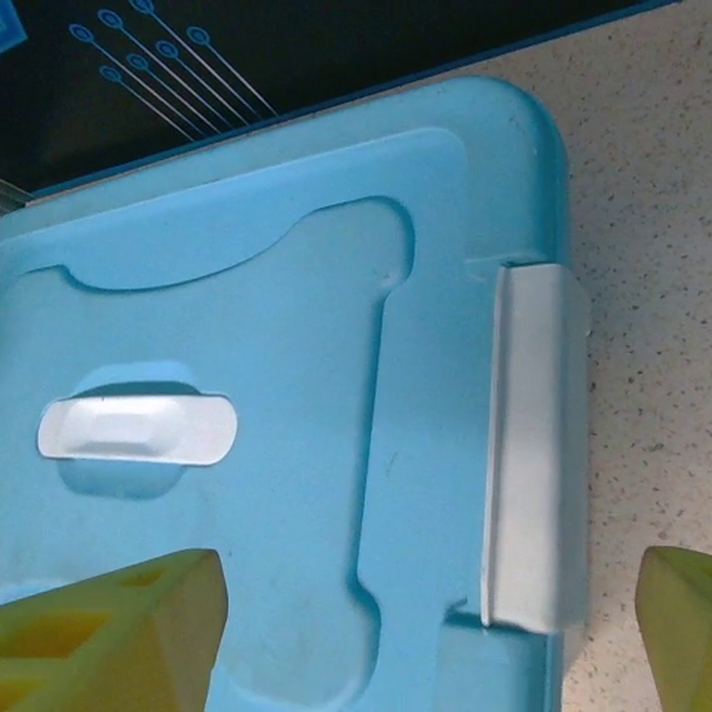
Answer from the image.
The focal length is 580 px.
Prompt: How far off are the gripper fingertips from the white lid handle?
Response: about 16.5 cm

